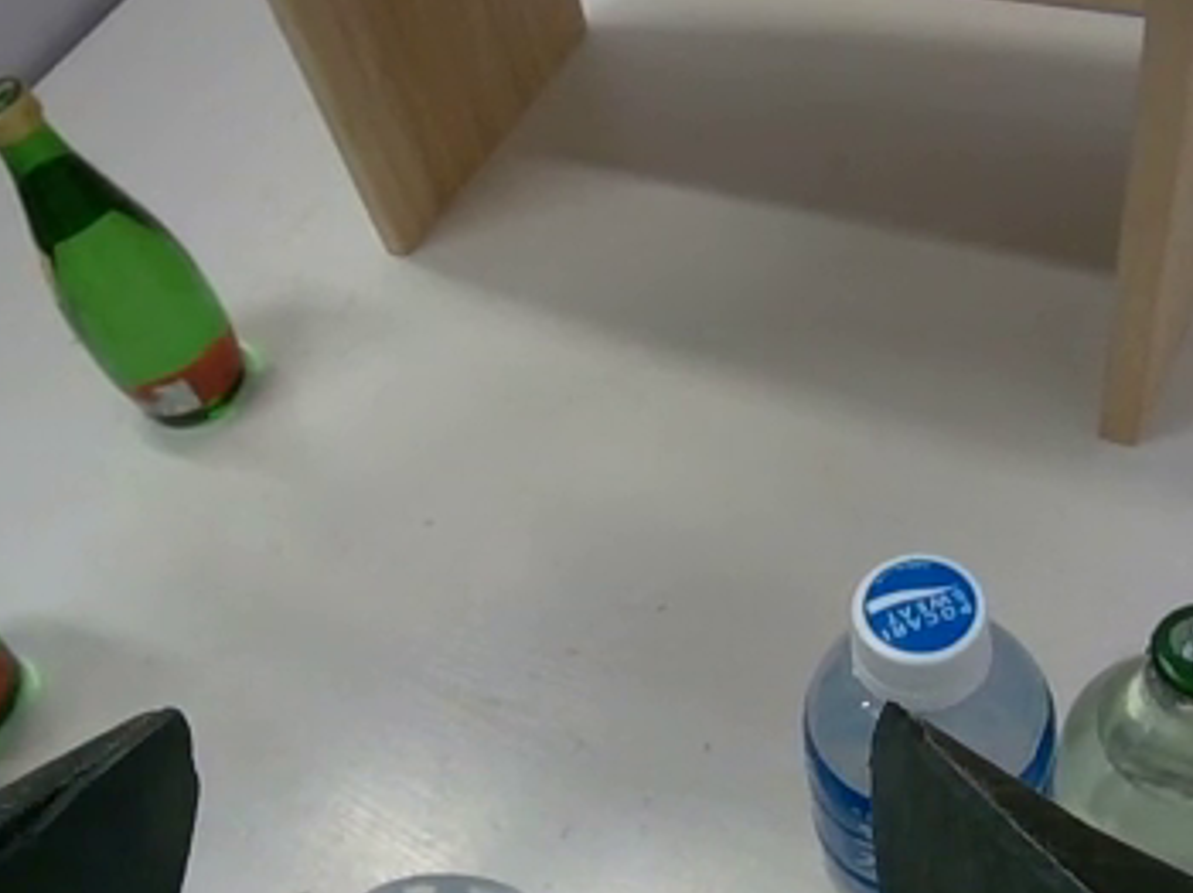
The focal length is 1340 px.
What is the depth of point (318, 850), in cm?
53.8
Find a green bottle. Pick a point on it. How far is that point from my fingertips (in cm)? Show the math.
Where the fingertips would meet: pixel (524, 743), depth ≈ 14.9 cm
Green bottle: pixel (131, 291), depth ≈ 62.3 cm
Ahead = object depth − fingertip depth = 62.3 − 14.9 = 47.4 cm
Right of the fingertips ≈ -20.0 cm
Down from the fingertips ≈ -15.2 cm
Total distance = √(ahead² + right² + down²) = √(47.4² + (-20.0)² + (-15.2)²) = 53.6 cm
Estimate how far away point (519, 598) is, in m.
0.582
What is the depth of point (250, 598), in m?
0.619
